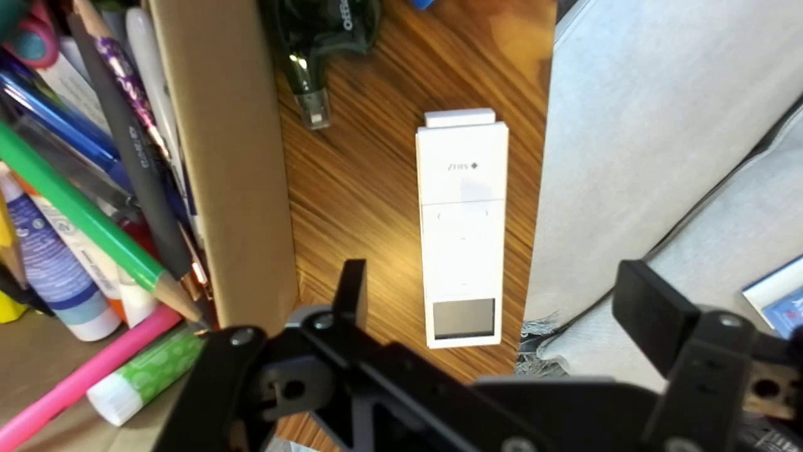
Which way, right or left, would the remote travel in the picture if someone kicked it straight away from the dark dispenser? right
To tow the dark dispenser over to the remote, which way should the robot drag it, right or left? right
